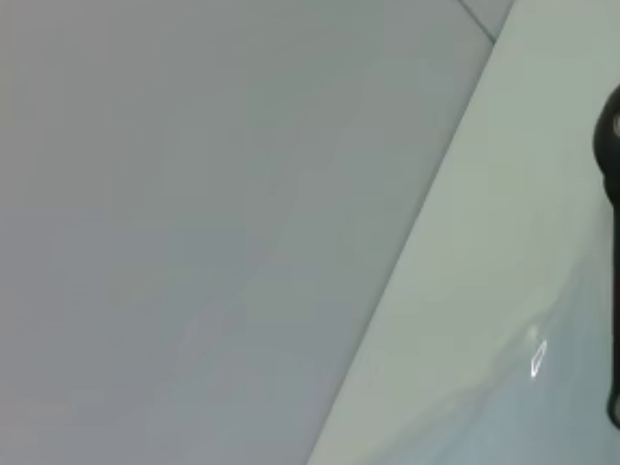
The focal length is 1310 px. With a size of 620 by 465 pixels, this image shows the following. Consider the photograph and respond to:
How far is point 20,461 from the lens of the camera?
0.428 metres

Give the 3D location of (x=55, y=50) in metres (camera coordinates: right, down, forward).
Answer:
(-0.087, -0.063, 0.459)

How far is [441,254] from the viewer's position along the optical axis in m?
0.555

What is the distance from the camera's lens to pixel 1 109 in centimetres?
44.1

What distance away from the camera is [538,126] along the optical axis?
1.877 ft

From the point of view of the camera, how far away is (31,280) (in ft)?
1.444

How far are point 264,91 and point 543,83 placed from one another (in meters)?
0.142

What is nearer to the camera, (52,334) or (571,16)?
(52,334)

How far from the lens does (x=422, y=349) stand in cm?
50.9

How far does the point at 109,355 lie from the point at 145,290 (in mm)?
28

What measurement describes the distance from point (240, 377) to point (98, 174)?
96 millimetres

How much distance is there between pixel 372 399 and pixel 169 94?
14.0 cm

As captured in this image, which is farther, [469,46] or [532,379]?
[469,46]

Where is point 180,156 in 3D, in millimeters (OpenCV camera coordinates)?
(-48, -28, 494)

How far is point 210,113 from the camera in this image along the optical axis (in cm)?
50.8

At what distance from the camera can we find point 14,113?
0.444 meters

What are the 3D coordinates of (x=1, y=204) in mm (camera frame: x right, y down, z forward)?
(-101, -9, 436)

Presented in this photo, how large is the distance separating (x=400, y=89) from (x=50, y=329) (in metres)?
0.221

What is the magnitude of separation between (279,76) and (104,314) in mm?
135

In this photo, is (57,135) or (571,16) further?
(571,16)

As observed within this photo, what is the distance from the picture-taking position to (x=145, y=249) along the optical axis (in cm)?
47.6
